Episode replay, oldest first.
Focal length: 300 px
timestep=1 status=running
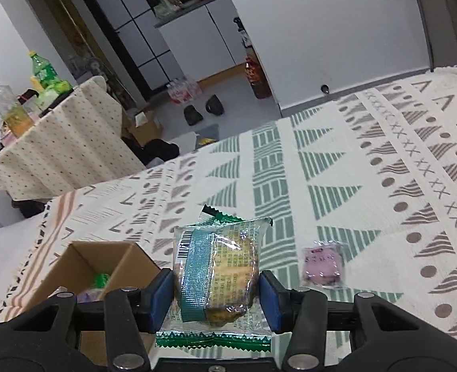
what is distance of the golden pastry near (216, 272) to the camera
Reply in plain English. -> Approximately 0.130 metres.
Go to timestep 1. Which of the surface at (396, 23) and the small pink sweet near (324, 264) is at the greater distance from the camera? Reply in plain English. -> The surface at (396, 23).
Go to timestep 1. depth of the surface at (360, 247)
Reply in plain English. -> Looks like 0.300 metres.
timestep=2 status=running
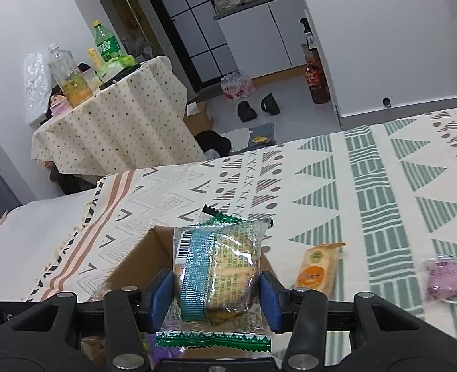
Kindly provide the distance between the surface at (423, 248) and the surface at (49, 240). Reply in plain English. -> Close to 0.845 metres.
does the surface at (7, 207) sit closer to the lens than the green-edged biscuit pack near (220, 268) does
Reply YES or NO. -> NO
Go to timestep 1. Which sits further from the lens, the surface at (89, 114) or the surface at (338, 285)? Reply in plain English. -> The farther one is the surface at (89, 114).
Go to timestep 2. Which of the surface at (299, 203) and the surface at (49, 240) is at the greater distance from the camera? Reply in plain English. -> I think the surface at (49, 240).
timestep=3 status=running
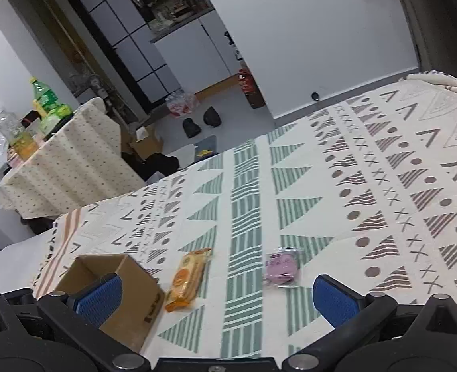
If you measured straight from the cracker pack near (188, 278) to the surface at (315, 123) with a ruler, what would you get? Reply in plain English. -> Estimated: 0.400 metres.
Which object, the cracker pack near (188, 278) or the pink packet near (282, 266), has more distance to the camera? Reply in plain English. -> The cracker pack, by depth.
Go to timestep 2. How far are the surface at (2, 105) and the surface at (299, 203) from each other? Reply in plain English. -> roughly 1.728 metres
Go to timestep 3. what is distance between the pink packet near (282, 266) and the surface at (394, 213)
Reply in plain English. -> Around 0.162 metres, point to point.
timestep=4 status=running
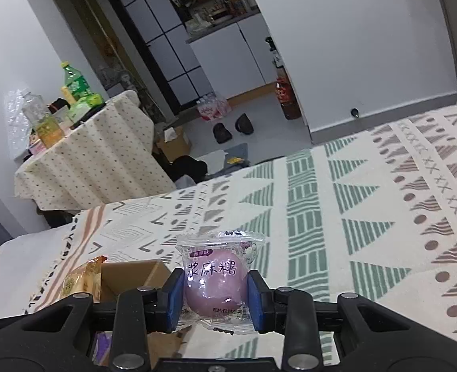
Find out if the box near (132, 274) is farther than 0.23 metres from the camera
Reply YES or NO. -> YES
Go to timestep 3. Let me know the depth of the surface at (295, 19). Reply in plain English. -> Estimated at 1.286 metres.
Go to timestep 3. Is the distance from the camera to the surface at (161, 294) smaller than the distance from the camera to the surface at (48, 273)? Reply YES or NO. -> YES
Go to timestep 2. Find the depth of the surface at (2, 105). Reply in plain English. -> Roughly 1.312 metres from the viewpoint.
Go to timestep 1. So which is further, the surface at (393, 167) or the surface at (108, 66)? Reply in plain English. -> The surface at (108, 66) is further.
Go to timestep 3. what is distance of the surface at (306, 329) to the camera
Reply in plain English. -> Around 0.284 metres.
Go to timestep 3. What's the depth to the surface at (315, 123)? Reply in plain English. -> Roughly 0.594 metres.
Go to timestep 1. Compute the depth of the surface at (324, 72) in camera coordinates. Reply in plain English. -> Looks like 1.414 metres.
